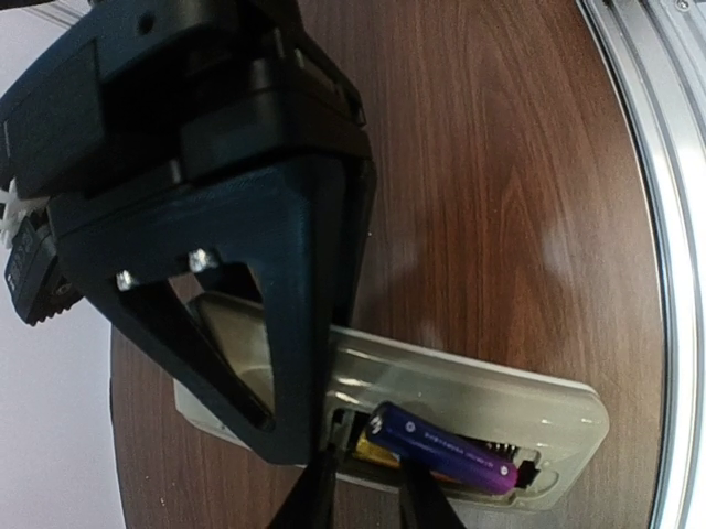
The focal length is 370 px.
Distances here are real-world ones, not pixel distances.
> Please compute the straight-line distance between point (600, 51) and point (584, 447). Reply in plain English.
Looks like 264 mm.
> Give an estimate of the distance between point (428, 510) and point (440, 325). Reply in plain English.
roughly 180 mm
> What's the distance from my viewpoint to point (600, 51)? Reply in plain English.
Estimated at 197 mm.
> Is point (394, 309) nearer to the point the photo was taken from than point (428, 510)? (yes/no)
no
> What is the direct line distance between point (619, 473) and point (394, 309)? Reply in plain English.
Straight line: 187 mm.
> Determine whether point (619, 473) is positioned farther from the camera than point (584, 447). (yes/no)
yes
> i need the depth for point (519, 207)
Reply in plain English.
Point (519, 207) sits about 221 mm away.
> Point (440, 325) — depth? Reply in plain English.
About 239 mm.
